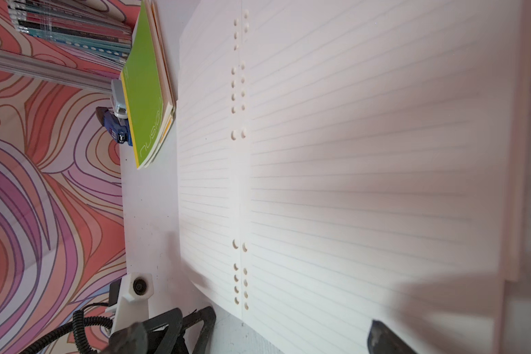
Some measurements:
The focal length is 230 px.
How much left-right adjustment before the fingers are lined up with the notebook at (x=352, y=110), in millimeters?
Just about 46 mm to the right.
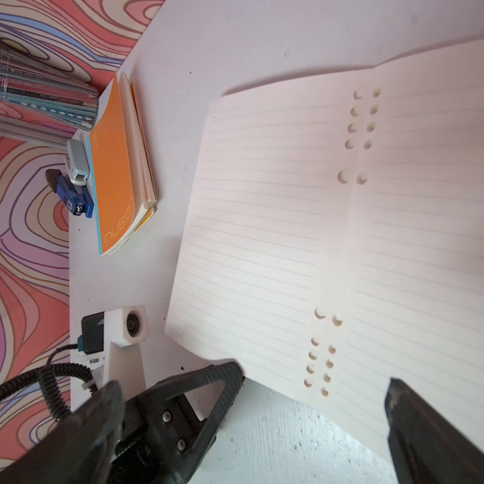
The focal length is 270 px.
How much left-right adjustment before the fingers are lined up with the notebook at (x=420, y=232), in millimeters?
Just about 89 mm to the right.
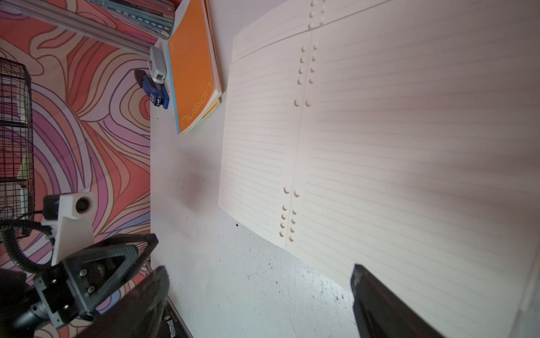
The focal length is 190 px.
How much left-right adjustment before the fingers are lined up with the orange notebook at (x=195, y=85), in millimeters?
Just about 124 mm to the left.
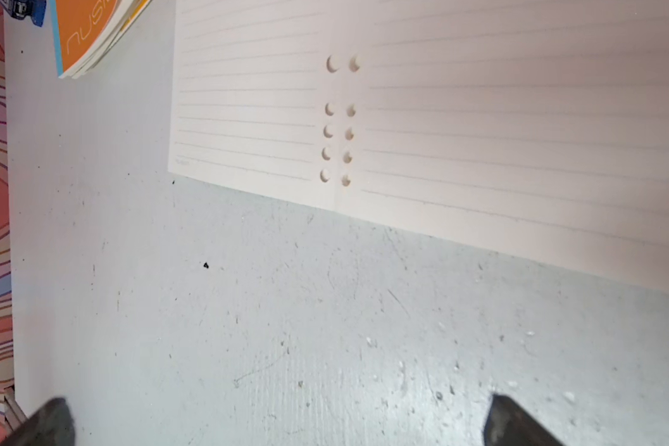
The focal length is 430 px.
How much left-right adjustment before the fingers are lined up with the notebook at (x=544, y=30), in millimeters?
Just about 82 mm to the right.
